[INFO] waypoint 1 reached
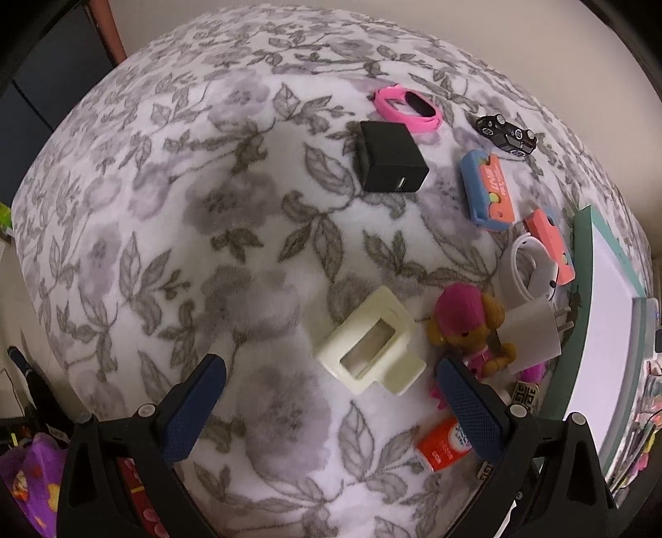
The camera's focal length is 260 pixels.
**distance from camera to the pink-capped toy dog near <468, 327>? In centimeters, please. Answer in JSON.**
{"estimate_cm": 12.2}

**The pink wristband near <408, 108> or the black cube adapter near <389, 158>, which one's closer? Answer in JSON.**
{"estimate": "black cube adapter"}

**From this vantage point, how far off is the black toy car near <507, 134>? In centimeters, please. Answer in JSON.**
{"estimate_cm": 17.4}

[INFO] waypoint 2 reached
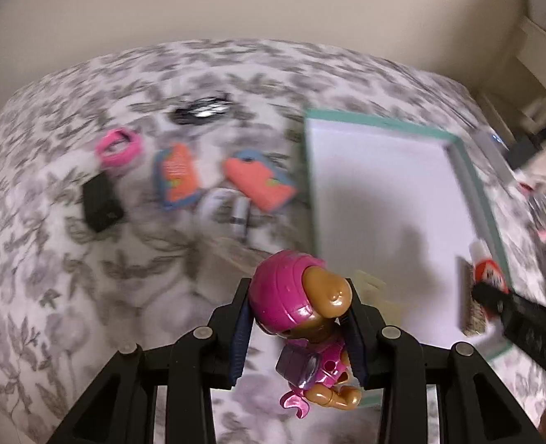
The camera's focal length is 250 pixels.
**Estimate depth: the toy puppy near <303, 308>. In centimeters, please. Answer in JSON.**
{"estimate_cm": 9.0}

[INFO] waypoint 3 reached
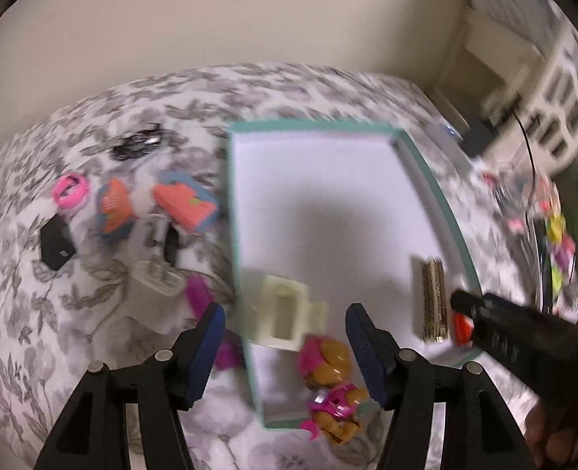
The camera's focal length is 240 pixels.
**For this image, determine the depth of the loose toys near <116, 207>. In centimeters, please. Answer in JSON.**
{"estimate_cm": 20.0}

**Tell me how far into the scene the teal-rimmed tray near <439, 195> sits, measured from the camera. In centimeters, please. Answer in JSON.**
{"estimate_cm": 24.6}

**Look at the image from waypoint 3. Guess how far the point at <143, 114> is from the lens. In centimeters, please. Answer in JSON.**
{"estimate_cm": 29.8}

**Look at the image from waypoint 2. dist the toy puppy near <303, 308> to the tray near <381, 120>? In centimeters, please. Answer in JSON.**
{"estimate_cm": 27.4}

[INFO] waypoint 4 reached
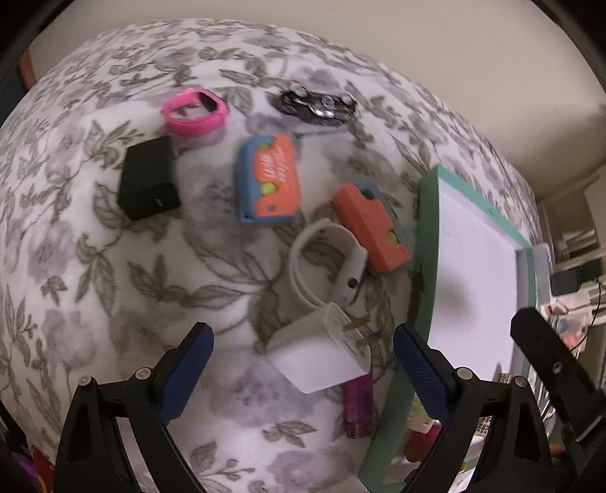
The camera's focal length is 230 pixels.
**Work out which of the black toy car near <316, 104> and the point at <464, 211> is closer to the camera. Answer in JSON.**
{"estimate": "black toy car near <316, 104>"}

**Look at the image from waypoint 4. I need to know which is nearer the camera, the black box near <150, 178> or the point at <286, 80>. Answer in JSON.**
{"estimate": "black box near <150, 178>"}

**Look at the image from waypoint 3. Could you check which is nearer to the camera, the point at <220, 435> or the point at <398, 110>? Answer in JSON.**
{"estimate": "point at <220, 435>"}

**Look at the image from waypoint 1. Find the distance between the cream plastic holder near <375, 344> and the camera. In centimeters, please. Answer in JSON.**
{"estimate_cm": 13.1}

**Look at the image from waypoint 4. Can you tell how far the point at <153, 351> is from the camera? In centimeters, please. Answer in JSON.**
{"estimate_cm": 11.9}

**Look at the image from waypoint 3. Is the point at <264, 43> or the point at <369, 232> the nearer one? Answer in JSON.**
{"estimate": "point at <369, 232>"}

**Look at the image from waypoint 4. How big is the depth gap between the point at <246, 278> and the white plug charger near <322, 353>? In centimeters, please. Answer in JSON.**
{"estimate_cm": 3.9}

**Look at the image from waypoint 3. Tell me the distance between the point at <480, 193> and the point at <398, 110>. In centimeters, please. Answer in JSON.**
{"estimate_cm": 20.5}

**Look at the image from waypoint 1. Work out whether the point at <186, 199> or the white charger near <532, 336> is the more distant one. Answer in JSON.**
{"estimate": "point at <186, 199>"}

